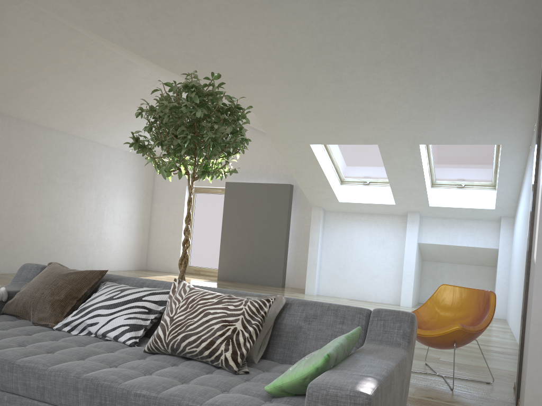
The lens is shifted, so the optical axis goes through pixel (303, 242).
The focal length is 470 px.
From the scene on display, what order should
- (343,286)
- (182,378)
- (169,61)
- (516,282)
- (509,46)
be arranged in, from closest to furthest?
(182,378) < (509,46) < (169,61) < (516,282) < (343,286)

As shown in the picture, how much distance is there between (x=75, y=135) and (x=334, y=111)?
597cm

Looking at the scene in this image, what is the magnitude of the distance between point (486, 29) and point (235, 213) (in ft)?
23.0

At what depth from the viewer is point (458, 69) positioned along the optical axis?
5.11 m

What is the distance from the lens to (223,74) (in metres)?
6.03

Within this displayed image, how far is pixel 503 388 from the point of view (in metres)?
3.55

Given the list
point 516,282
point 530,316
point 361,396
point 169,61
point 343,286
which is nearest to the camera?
point 361,396

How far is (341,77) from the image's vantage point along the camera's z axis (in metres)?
5.63

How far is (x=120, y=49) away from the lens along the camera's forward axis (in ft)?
21.0

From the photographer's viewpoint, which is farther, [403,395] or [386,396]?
[403,395]

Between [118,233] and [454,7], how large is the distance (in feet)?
28.9

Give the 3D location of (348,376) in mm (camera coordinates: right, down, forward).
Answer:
(145, 439, 1528)

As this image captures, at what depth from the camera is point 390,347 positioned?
2052 mm

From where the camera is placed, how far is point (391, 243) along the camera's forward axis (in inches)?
344

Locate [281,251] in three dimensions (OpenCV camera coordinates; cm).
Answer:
(-48, 22, 1013)

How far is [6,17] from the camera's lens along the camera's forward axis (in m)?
6.01

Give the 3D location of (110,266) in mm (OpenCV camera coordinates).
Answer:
(-4386, 563, 10667)

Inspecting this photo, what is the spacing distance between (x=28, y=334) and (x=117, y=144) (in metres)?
8.91

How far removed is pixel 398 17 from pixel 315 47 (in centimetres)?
101

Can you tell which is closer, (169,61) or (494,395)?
(494,395)

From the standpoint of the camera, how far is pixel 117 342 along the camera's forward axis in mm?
2263

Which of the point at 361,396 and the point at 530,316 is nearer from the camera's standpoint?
the point at 361,396

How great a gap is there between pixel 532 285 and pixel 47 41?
6.99 metres
